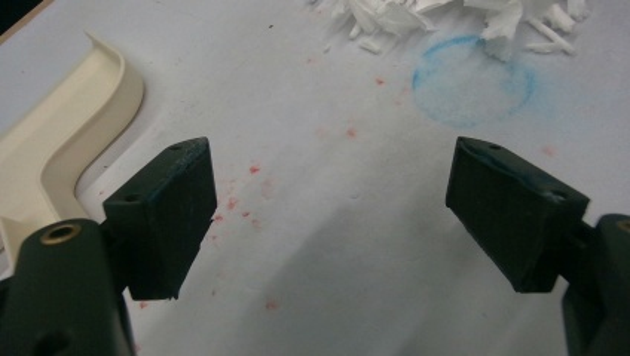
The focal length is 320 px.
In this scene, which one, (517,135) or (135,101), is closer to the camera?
(517,135)

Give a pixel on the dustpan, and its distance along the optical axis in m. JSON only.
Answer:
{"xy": [60, 149], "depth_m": 0.160}

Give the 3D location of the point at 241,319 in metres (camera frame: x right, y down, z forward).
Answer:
(-0.025, 0.050, 0.113)

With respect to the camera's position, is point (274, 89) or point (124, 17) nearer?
point (274, 89)

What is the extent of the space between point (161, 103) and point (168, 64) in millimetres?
33

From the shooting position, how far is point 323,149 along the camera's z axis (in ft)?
0.45

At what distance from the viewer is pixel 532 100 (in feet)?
0.39

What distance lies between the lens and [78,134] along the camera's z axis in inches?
6.41

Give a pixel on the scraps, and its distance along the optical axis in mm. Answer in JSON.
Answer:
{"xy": [501, 30], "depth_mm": 130}

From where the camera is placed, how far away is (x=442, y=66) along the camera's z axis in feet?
0.45

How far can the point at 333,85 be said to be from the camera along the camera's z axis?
0.496 ft

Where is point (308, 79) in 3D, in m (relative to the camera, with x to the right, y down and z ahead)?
(-0.003, -0.048, 0.158)

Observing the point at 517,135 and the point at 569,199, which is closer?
the point at 569,199

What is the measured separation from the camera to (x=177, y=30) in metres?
0.22

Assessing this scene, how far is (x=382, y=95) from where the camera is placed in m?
0.14

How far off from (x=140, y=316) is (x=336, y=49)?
14.8cm

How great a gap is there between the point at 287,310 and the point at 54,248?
7.0 centimetres

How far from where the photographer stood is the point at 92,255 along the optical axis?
0.06 m
